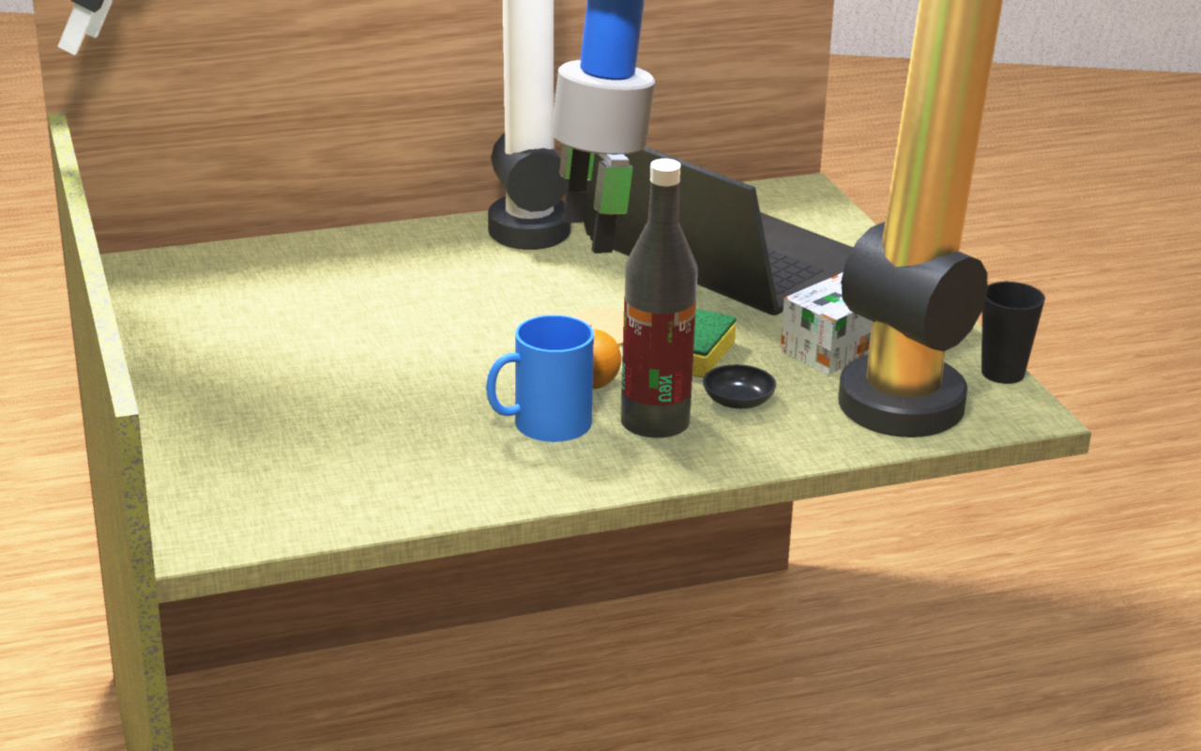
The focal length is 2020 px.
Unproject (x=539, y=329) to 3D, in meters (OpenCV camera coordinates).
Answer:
(-0.065, -0.049, 2.175)

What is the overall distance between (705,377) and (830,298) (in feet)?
0.617

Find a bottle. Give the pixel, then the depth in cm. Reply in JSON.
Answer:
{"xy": [659, 316], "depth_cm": 209.5}

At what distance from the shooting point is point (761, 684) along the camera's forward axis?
9.558 ft

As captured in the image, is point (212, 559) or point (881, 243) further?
point (881, 243)

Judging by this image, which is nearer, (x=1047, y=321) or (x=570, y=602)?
(x=570, y=602)

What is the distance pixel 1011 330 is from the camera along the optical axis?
224.6 centimetres

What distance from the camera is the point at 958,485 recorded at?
133.80 inches

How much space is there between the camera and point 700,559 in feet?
10.187

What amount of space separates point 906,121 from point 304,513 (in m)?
0.731

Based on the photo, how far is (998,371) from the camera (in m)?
2.280

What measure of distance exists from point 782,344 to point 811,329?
0.056 metres

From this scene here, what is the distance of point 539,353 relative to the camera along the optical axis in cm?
210.5

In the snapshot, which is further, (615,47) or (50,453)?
(50,453)

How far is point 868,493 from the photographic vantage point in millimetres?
3371

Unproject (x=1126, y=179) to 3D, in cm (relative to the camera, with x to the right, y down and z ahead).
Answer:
(118.7, -44.2, 455.1)

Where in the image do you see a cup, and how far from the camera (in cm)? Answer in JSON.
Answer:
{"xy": [1009, 329], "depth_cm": 224.6}

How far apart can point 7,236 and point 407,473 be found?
2345mm

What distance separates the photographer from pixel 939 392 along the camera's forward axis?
219.5 centimetres
